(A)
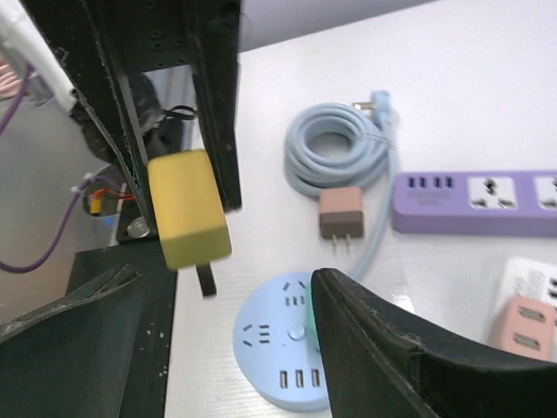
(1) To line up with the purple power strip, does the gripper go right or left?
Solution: right
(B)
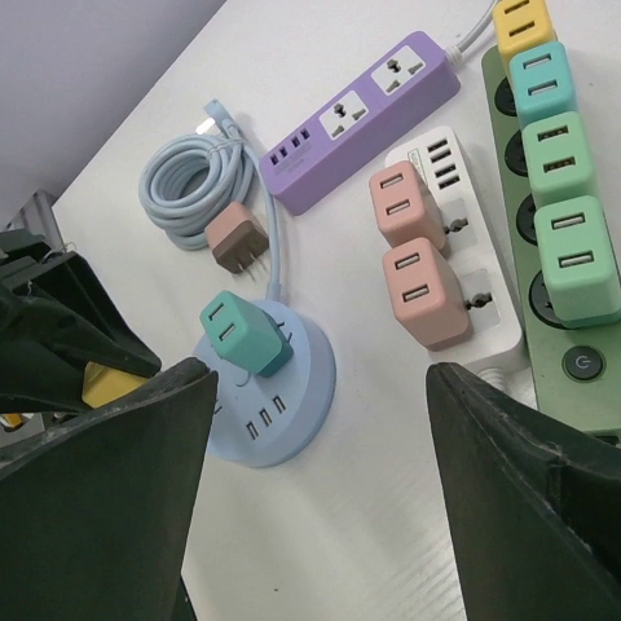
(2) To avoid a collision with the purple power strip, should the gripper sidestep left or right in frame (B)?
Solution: left
